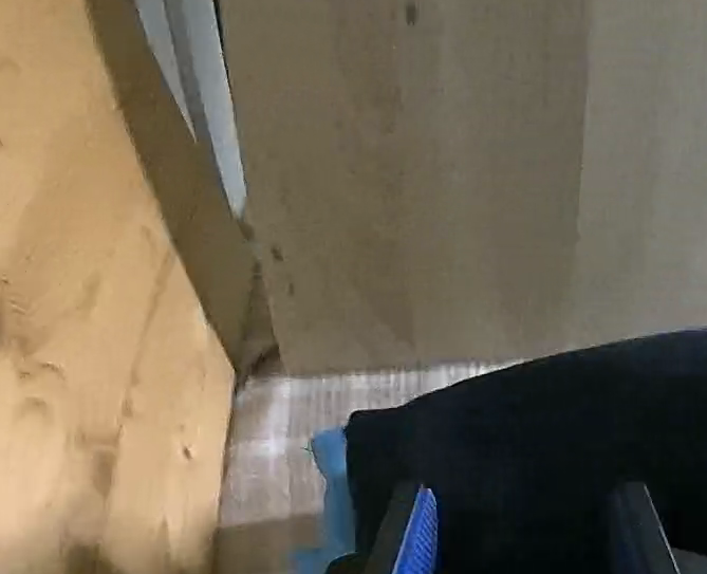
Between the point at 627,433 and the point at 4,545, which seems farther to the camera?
the point at 4,545

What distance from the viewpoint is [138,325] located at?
29.9 cm

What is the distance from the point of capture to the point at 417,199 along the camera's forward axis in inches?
12.46

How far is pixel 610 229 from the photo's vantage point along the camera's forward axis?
1.039 feet

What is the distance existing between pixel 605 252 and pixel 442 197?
0.307ft

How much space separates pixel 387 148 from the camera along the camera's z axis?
302mm

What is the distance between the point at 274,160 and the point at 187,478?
15.9 cm

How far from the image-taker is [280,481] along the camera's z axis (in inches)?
13.24

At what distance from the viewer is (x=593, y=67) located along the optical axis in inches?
10.56

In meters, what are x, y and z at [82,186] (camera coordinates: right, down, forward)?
(-0.121, -0.044, 0.267)

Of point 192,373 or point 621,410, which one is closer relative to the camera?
point 621,410

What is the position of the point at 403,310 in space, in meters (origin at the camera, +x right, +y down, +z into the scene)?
(0.027, 0.013, 0.357)

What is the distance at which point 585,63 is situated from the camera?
268 mm

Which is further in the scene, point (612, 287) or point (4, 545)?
point (612, 287)

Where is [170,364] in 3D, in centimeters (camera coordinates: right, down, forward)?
(-9.4, 3.7, 32.0)

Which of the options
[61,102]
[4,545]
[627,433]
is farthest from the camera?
[61,102]

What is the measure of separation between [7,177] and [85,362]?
7.9 cm

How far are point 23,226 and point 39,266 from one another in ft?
0.054

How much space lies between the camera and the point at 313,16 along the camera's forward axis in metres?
0.269

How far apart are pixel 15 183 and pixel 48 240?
2.8 centimetres

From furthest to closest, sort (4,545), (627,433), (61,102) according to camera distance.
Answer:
(61,102)
(4,545)
(627,433)

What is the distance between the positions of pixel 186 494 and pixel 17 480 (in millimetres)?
119

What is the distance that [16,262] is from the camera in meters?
0.218
